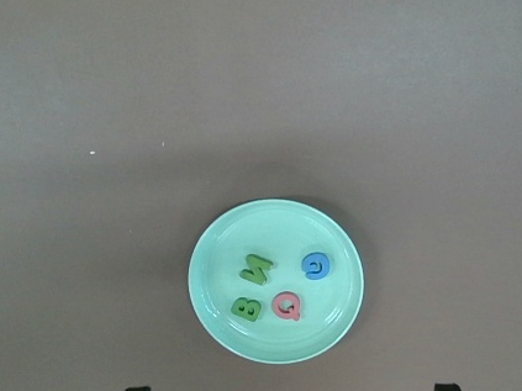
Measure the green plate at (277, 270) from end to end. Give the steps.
Real span ≈ 19.7 cm
Opposite edges: (189, 281), (363, 281)
Apparent span = 363 - 189 = 174 px
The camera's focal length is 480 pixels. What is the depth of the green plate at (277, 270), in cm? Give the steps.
Depth = focal length × real span / apparent span = 480 × 19.7 / 174 = 54.3 cm
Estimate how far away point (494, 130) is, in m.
0.519
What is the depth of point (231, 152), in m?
0.530
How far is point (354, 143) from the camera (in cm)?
52.5
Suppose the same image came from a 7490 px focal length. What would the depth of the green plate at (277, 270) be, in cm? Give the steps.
Depth = focal length × real span / apparent span = 7490 × 19.7 / 174 = 848.0 cm
